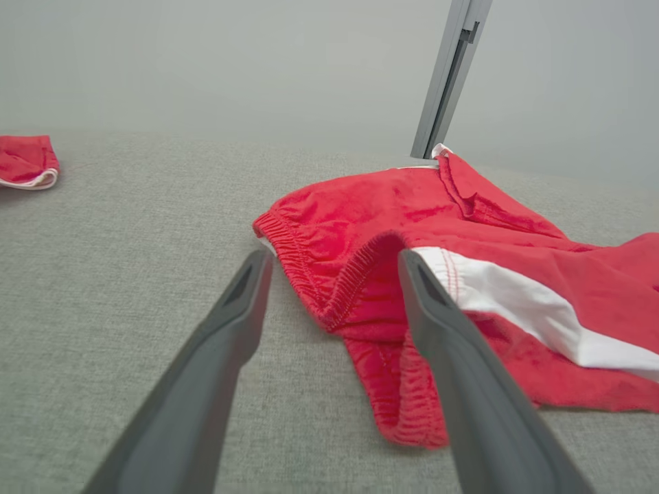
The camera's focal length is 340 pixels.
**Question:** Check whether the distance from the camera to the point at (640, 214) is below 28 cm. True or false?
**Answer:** False.

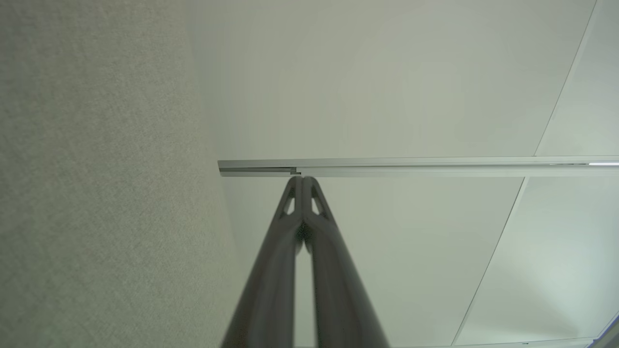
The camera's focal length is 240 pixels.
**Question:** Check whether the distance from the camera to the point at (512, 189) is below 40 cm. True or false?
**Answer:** False.

